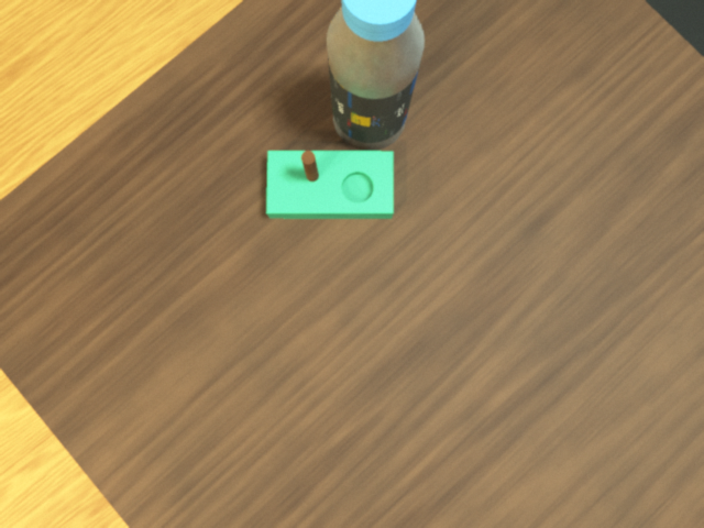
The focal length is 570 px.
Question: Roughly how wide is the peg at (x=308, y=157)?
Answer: 7 mm

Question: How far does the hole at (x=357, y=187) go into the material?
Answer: 6 mm

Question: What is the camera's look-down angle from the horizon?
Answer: 83°

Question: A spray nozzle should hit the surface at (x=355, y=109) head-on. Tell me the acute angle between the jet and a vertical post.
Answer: 90°

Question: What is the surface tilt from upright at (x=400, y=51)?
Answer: 20°

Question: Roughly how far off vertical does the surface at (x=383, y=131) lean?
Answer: 0°

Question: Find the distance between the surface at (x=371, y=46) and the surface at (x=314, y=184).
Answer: 106 mm

